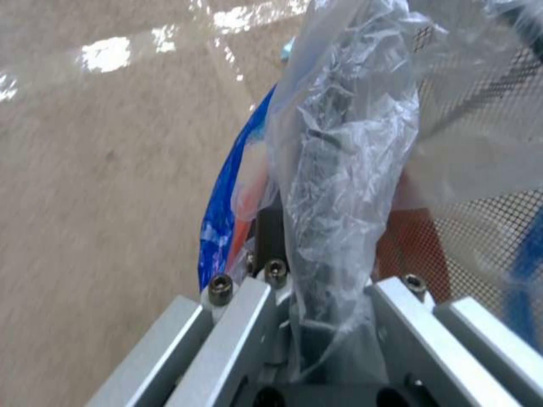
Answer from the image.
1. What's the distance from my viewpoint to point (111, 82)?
44.6 cm.
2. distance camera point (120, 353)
34.9 cm.
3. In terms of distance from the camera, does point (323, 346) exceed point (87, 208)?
No.
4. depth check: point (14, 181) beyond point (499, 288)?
Yes.
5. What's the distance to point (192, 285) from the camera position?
40.3 cm.
